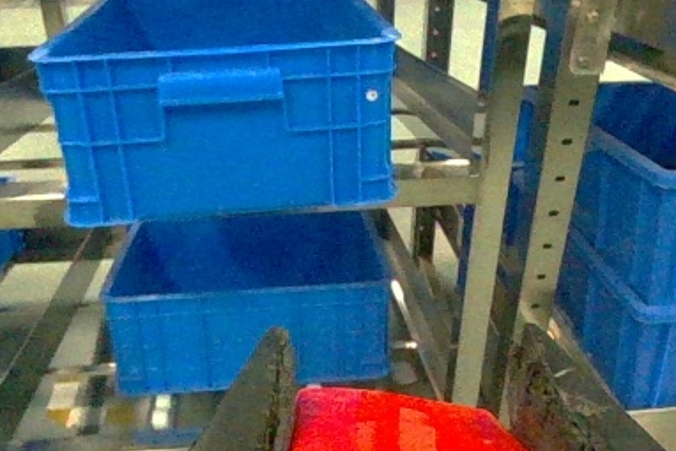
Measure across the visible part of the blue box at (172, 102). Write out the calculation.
Real size ≈ 30.0 cm
Endpoints: (54, 112), (390, 85)
Size in pixels = √((390 − 54)² + (112 − 85)²) = 337 px
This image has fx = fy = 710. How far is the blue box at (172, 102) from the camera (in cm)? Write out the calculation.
Distance = focal length × real size / size in pixels = 710 × 30.0 / 337 = 63.2 cm
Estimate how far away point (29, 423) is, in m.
1.214
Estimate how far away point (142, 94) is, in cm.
61.7
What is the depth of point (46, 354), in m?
1.225
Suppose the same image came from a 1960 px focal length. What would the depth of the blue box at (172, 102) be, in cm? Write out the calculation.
Distance = focal length × real size / size in pixels = 1960 × 30.0 / 337 = 174.5 cm
